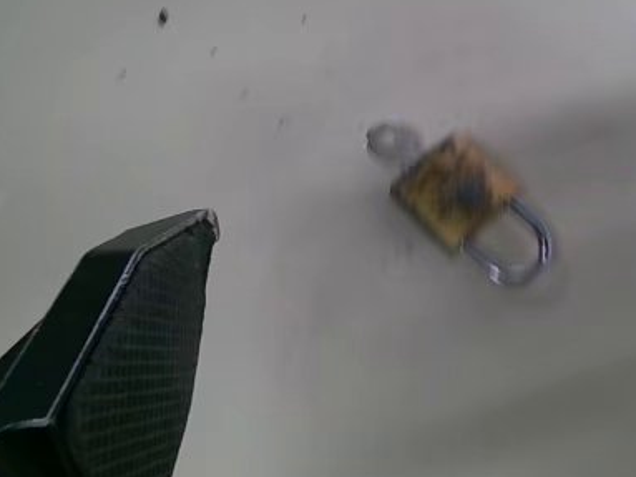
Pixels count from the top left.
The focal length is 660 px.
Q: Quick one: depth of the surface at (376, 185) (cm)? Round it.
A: That's 16 centimeters.
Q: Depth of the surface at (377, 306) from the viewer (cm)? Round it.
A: It's about 15 centimeters away.
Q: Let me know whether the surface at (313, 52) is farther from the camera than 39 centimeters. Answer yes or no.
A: no
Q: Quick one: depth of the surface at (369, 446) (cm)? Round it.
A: About 13 centimeters.
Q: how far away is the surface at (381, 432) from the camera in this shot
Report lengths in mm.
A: Approximately 131 millimeters.
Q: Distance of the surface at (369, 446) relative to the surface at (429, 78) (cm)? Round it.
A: My estimate is 10 centimeters.
